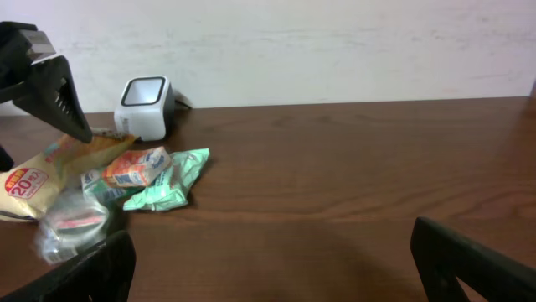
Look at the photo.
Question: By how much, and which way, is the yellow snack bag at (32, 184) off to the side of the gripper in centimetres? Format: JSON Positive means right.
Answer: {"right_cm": -27.4}

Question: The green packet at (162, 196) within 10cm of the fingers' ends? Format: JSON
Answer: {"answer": false}

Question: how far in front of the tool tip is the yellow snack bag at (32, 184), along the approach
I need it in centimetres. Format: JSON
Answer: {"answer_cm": 19.5}

